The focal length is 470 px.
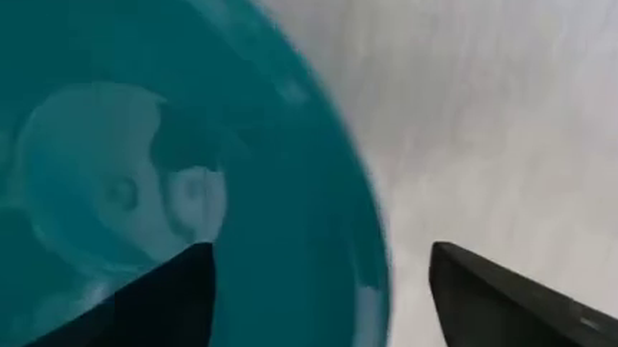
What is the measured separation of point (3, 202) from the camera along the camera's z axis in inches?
5.80

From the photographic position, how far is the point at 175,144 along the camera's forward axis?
0.139m

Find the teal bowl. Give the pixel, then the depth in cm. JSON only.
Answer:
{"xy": [76, 195], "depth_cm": 14.7}

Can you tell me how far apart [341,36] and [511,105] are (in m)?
0.053

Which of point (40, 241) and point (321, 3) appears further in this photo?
point (40, 241)

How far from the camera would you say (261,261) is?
133 millimetres

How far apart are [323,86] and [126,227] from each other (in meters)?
0.078

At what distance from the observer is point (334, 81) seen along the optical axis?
0.137 meters

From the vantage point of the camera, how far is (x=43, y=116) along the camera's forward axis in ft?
0.454

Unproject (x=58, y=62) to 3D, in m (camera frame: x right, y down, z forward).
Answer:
(-0.072, -0.032, 0.130)

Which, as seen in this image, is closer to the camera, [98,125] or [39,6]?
[39,6]

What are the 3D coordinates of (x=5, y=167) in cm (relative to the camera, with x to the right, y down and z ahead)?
(-9.9, -0.2, 14.4)

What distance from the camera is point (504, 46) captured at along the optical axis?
132 mm

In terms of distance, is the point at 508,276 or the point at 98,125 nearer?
the point at 508,276

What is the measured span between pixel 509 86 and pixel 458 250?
59 millimetres

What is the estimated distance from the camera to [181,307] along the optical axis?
0.079m

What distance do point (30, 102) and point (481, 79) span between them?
0.439ft

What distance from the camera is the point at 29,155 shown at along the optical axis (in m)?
0.143
